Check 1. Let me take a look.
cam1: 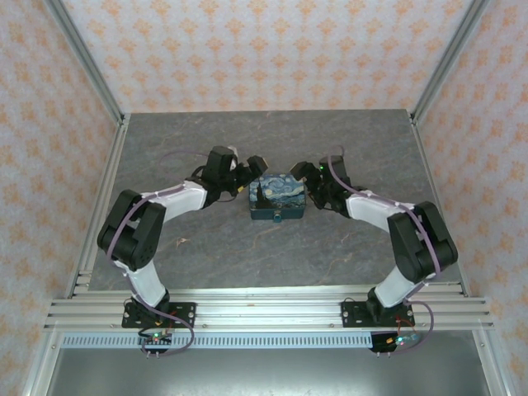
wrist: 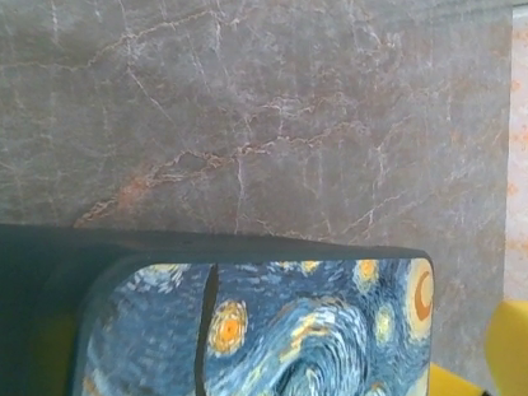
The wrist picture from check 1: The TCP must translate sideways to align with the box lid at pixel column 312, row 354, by 0.021 m right.
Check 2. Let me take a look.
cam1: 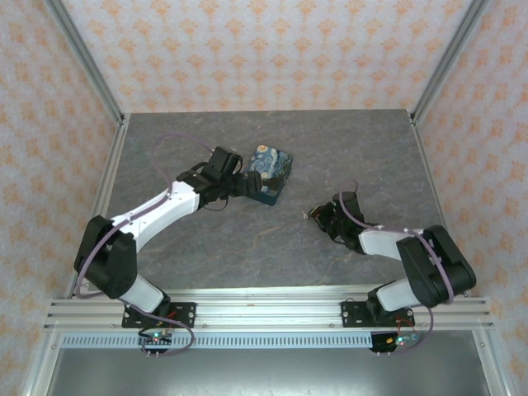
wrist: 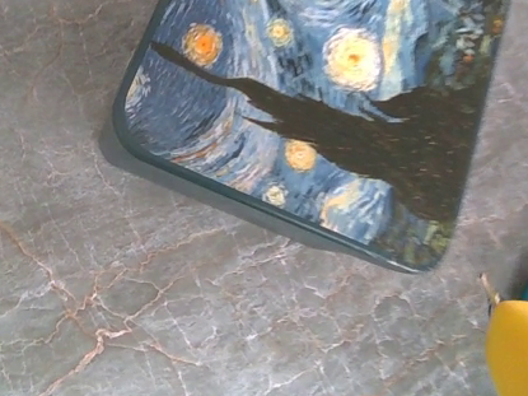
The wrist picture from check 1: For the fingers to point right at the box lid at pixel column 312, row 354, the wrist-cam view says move down.
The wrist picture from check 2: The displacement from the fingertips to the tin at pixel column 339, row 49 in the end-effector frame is 0.035 m right, 0.025 m up and 0.100 m forward.
